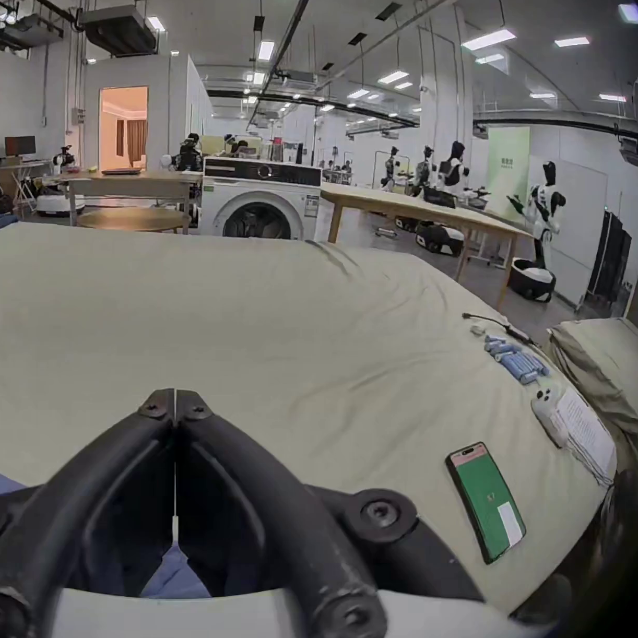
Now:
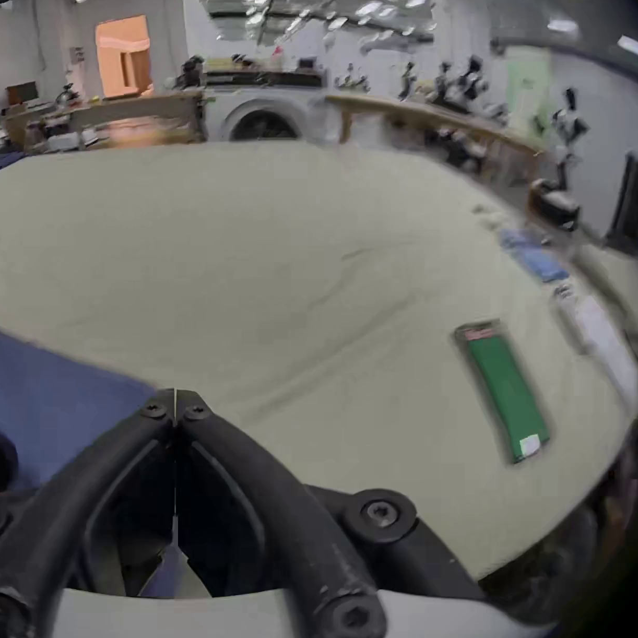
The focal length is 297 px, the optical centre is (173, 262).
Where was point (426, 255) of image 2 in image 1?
[422, 375]
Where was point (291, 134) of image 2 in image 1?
[282, 229]
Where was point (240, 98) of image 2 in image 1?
[237, 189]
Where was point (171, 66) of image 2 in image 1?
[166, 141]
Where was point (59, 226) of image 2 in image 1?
[56, 325]
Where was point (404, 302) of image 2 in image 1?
[403, 431]
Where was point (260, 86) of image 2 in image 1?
[259, 179]
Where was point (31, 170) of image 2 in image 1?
[23, 239]
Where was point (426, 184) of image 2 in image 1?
[417, 290]
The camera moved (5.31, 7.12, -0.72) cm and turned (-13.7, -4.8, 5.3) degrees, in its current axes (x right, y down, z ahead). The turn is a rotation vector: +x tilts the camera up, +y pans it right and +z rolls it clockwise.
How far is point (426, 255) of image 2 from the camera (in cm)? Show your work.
Same point in image 1: (422, 375)
Lens distortion: too large to triangulate
Depth ≈ 33.6 cm
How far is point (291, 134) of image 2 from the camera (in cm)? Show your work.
Same point in image 1: (282, 229)
Lens distortion: too large to triangulate
Depth ≈ 130.1 cm
